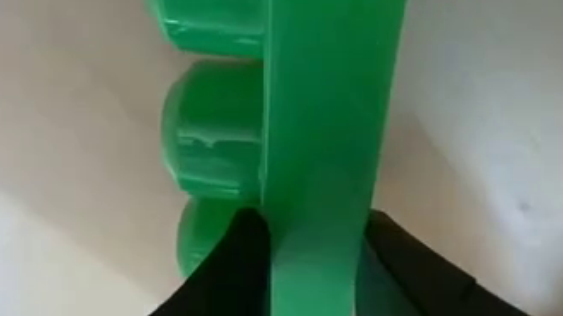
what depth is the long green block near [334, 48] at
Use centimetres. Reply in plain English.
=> The estimated depth of the long green block near [334, 48] from the camera is 8.4 cm.
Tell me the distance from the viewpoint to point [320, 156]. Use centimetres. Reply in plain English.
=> Point [320, 156] appears at a camera distance of 9.3 cm.
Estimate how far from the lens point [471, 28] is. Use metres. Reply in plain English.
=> The camera sees point [471, 28] at a depth of 0.125 m.
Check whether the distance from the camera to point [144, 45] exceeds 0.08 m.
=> yes
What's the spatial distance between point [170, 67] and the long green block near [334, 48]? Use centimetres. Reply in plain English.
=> The distance from point [170, 67] to the long green block near [334, 48] is 5.2 cm.
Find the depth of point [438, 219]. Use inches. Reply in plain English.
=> From the viewpoint of this photo, point [438, 219] is 6.4 in away.
